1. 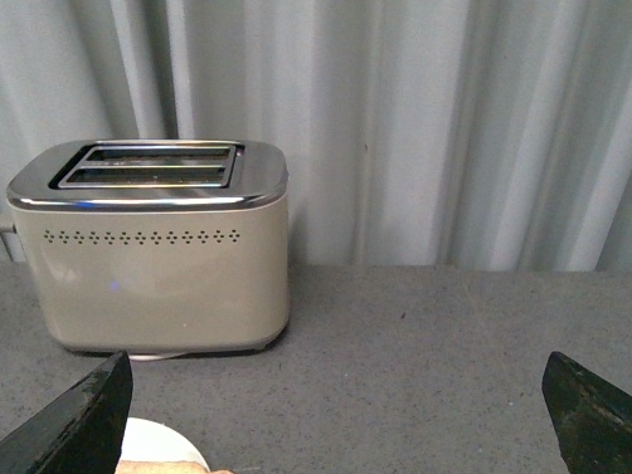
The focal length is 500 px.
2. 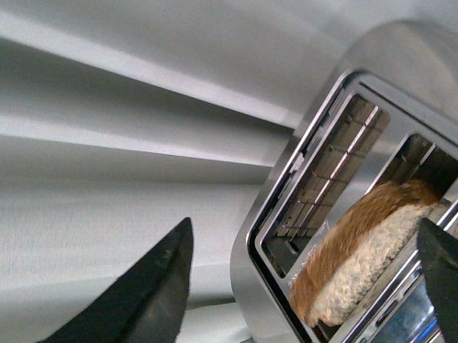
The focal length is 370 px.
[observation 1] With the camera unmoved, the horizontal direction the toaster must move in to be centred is right.
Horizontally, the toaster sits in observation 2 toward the right.
